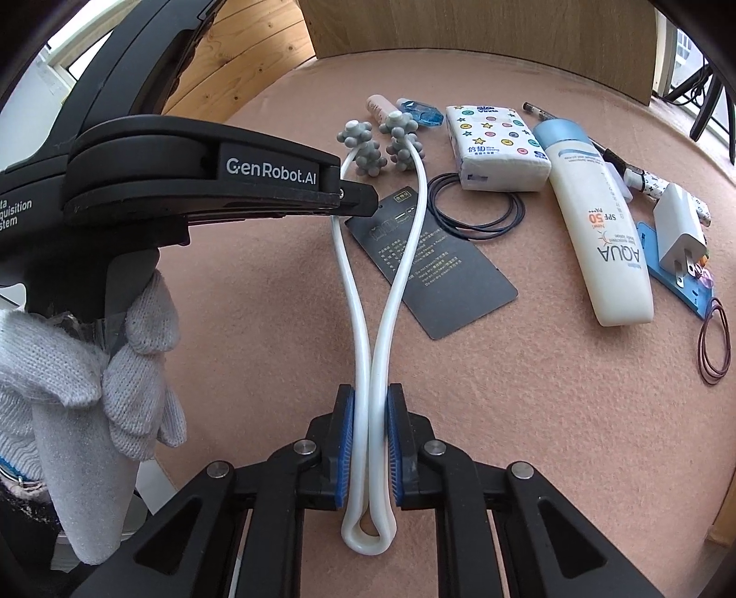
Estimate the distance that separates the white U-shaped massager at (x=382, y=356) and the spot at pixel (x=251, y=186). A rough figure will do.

78 millimetres.

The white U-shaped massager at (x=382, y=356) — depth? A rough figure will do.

112 millimetres.

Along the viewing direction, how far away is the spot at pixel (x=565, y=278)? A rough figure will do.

121 millimetres.

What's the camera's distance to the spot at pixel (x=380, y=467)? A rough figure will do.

97 millimetres.

